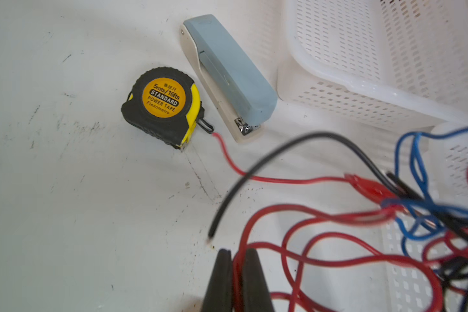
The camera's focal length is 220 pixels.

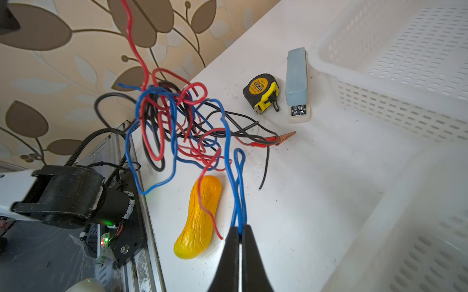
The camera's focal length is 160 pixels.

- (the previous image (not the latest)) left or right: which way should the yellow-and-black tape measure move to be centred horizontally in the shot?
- right
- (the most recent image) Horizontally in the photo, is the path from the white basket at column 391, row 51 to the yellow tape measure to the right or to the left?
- left
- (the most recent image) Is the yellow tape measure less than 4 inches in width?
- yes
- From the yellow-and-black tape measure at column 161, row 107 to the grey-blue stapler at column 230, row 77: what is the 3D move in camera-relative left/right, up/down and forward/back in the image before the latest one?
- right by 2.6 inches; up by 1.1 inches; forward by 0.1 inches
